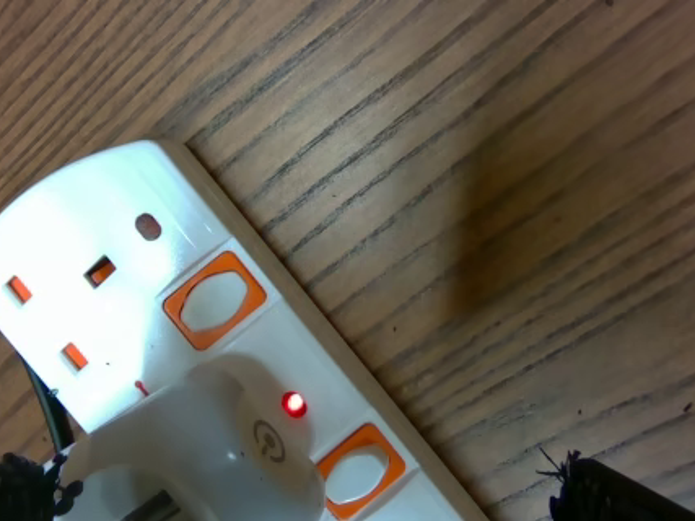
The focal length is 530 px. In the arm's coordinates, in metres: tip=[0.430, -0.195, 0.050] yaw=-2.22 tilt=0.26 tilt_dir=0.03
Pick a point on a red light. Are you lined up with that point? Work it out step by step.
Red light: at (293, 406)
Spot straight below the gripper: (333, 404)
Gap right in the image ~ -0.009 m
Gap up in the image ~ 0.001 m
Image right, in the arm's axes = (cos(yaw), sin(yaw)) = (cos(-2.22), sin(-2.22)) = (-0.605, -0.797)
Image up, in the arm's axes = (-sin(yaw), cos(yaw)) = (0.797, -0.605)
Move = gap right * image right + gap up * image up = -0.009 * (-0.605, -0.797) + 0.001 * (0.797, -0.605) = (0.006, 0.007) m
Target = tip + move = (0.430, -0.195) + (0.006, 0.007) = (0.436, -0.188) m
Distance to move = sqrt(0.006**2 + 0.007**2) = 0.009 m
Lined up (within 0.02 m)? 0.009 < 0.02, so yes
